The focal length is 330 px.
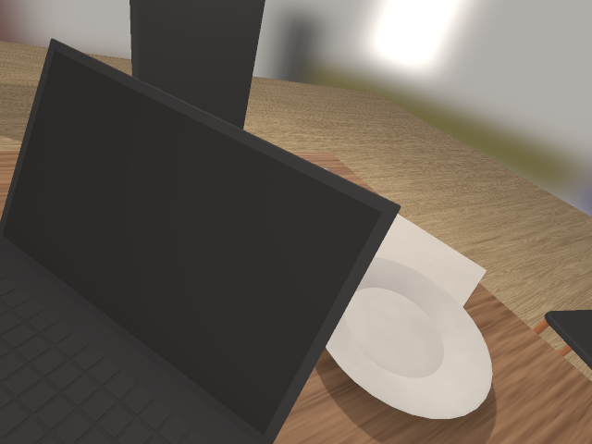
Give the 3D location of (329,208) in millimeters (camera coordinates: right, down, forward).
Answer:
(23, -9, 224)

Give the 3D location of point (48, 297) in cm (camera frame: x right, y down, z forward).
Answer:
(-23.0, 7.0, 30.3)

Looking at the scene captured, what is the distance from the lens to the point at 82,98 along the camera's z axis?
0.949 feet

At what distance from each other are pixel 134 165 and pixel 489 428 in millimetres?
419

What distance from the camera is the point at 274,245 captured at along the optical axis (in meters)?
0.238

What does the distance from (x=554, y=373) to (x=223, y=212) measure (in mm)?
454

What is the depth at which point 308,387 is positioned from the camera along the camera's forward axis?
0.311 metres

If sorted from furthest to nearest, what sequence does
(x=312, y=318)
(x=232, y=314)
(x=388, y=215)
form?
(x=232, y=314)
(x=312, y=318)
(x=388, y=215)

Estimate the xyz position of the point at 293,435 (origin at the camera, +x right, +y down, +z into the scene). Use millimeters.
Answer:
(-2, 180, 275)

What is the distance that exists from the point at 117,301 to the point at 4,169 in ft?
1.043

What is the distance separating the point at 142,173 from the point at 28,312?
0.161m

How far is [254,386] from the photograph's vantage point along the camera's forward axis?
0.250 m

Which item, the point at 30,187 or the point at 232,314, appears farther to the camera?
the point at 30,187

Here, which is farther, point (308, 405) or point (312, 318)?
point (308, 405)

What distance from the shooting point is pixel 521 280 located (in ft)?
7.518

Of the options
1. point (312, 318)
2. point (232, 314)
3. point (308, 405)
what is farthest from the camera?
point (308, 405)

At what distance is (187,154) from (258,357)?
0.548 ft

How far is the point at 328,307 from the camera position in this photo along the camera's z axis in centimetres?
22.8

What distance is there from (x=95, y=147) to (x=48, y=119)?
0.064 meters

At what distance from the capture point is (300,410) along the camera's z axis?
0.292 meters

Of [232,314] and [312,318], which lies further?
[232,314]

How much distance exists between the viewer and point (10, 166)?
1.484ft

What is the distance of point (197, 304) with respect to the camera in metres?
0.262
